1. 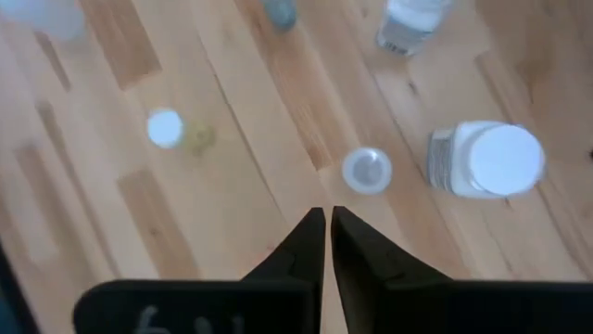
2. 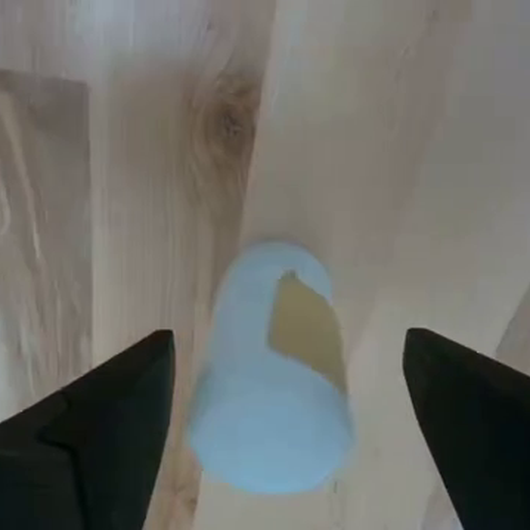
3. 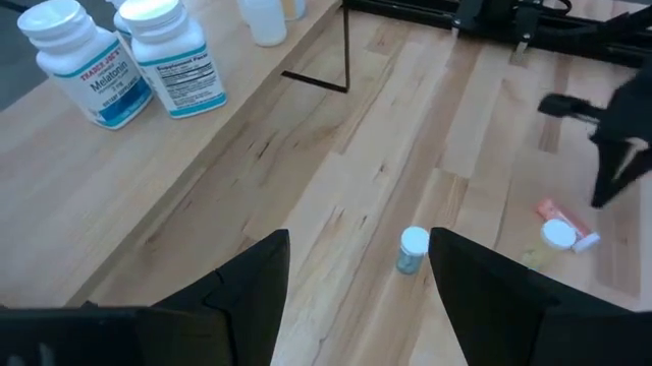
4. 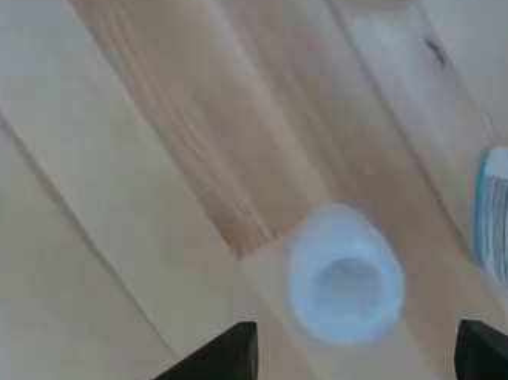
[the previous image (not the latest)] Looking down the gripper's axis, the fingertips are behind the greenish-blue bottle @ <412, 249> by 16 centimetres.
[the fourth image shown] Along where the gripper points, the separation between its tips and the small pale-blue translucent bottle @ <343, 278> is 3 centimetres.
